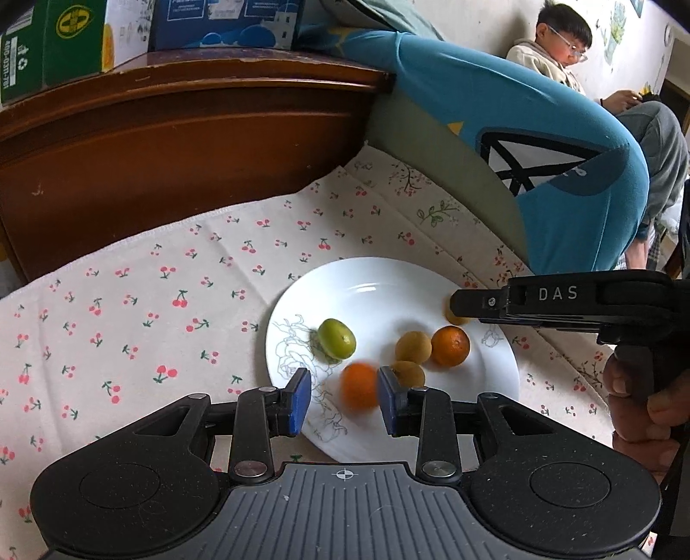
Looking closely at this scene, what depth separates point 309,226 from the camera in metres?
0.337

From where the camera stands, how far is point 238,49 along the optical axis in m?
0.316

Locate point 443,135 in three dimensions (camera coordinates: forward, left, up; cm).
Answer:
(28.3, -9.6, 16.2)

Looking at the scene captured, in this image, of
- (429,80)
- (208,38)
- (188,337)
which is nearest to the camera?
(188,337)

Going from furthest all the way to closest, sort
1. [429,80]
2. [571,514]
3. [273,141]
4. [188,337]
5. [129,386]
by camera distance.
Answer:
[273,141] > [429,80] > [188,337] > [129,386] > [571,514]

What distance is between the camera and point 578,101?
170 mm

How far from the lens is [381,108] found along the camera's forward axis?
34.3cm

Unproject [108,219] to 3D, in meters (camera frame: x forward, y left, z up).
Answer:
(0.265, 0.251, 0.083)

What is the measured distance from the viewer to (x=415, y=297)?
0.289 meters

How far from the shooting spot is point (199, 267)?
0.855ft

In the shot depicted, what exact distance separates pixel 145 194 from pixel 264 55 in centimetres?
19.1

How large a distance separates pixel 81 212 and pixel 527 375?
464mm

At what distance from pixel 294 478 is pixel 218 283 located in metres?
0.224

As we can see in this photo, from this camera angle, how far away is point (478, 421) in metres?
0.089

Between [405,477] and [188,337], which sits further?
[188,337]

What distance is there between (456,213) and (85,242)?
39.2cm

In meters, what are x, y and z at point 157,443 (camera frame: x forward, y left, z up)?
(0.063, 0.046, -0.036)

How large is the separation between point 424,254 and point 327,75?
212 millimetres

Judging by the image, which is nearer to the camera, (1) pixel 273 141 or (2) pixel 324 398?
(2) pixel 324 398

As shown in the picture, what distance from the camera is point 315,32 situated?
41.0 cm

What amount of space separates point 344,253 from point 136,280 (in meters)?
0.199

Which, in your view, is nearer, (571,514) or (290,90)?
(571,514)

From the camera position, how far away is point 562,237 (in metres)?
0.212
